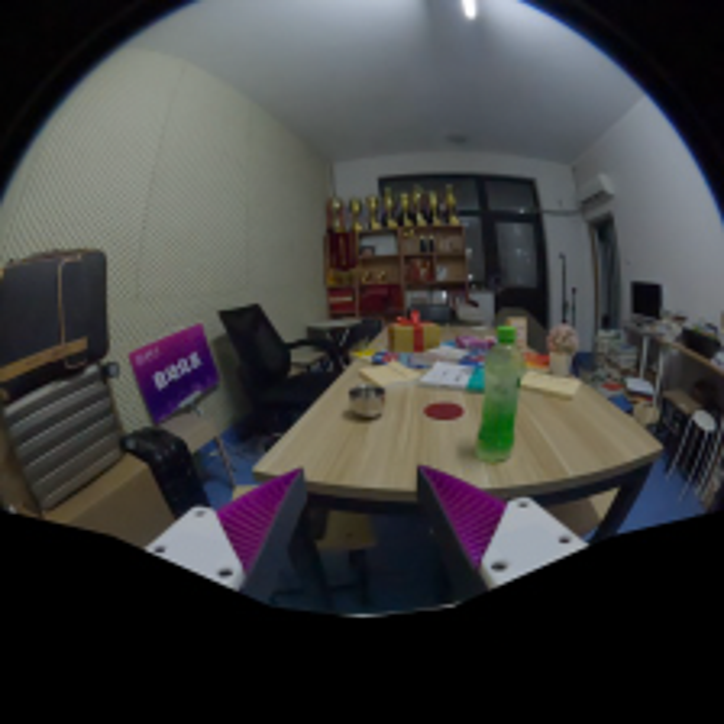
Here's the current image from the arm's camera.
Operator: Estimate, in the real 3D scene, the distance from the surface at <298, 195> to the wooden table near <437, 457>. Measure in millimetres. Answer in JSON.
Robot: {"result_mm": 3157}
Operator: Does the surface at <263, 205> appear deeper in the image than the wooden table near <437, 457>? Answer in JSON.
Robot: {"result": true}
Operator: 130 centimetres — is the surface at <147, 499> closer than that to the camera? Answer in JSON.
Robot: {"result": true}
